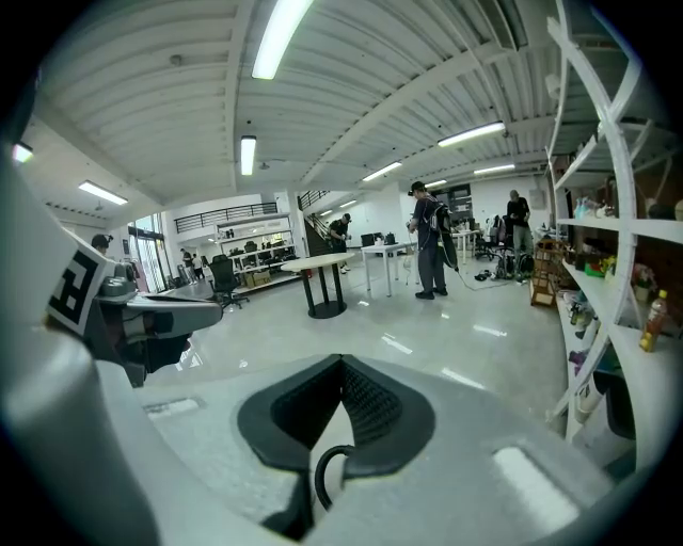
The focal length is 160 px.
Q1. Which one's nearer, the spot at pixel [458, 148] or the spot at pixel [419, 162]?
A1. The spot at pixel [458, 148].

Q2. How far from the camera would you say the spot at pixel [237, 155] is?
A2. Roughly 7.0 feet.

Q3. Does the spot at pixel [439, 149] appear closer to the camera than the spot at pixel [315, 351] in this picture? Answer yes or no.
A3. No.

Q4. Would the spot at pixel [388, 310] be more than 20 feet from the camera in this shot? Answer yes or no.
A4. No.

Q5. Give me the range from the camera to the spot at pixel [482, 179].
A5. Roughly 12.4 feet.

